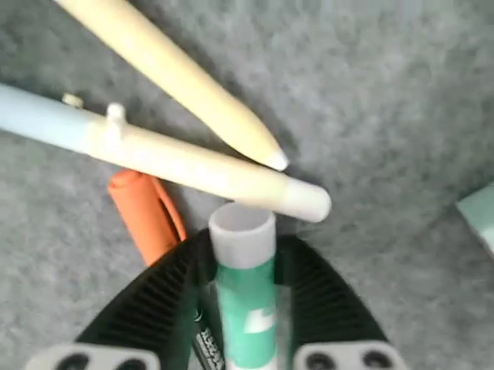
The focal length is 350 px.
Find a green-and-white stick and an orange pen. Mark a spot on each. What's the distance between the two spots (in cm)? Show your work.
Green-and-white stick: pixel (244, 307), depth ≈ 11.7 cm
Orange pen: pixel (147, 216), depth ≈ 11.4 cm
Difference in the image plane ≈ 4.4 cm
Depth difference = 11.7 - 11.4 = 0.3 cm
Total distance = sqrt(difference in the image plane^2 + depth difference^2) = sqrt(4.4^2 + 0.3^2) = 4.4 cm
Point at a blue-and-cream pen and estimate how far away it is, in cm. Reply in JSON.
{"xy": [177, 158], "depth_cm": 10.4}
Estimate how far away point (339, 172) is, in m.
0.113
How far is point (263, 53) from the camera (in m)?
0.099
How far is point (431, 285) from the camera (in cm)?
12.9
